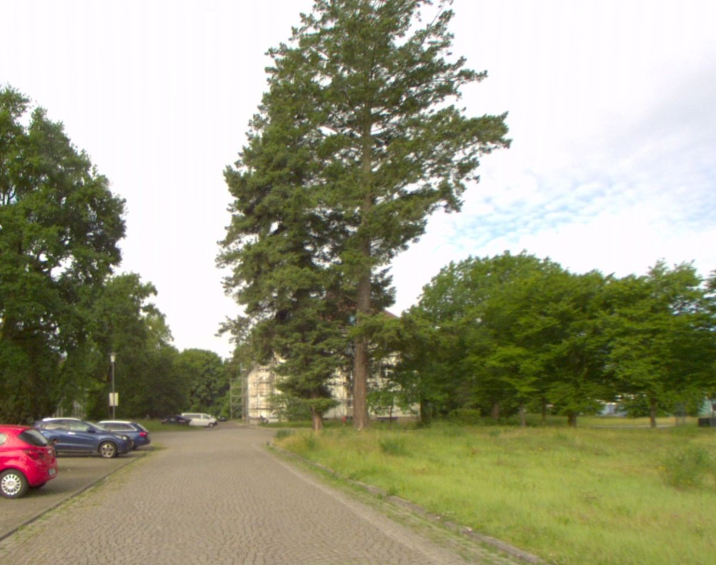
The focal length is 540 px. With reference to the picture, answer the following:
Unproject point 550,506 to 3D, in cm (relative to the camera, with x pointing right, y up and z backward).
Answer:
(292, -350, -888)

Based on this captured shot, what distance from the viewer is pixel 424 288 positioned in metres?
66.0

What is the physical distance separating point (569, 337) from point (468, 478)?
31.4 meters

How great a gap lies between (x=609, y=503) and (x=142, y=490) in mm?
8836

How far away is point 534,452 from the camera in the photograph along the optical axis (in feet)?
65.0

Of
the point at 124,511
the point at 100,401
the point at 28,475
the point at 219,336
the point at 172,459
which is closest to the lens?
the point at 124,511

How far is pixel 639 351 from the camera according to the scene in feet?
116

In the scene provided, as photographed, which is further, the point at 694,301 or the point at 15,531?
the point at 694,301

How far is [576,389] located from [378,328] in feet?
58.2

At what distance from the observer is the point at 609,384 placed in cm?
4226

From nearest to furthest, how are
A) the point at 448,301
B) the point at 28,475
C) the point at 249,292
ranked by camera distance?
the point at 28,475 → the point at 249,292 → the point at 448,301

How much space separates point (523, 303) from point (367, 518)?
3557cm

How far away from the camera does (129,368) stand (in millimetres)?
68564

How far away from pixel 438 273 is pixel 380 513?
2172 inches

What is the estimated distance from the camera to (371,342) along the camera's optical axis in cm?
3222

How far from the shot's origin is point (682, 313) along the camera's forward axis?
3806 cm

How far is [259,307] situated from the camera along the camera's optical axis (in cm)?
3523

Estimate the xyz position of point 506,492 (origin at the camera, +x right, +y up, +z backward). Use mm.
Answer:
(2673, -3861, -10365)

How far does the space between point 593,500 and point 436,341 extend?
22138mm

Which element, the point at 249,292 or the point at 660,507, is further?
the point at 249,292

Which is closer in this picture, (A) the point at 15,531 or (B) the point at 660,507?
(A) the point at 15,531

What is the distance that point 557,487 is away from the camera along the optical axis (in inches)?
461

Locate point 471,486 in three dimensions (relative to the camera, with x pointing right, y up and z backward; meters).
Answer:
(2.25, -4.12, -11.25)
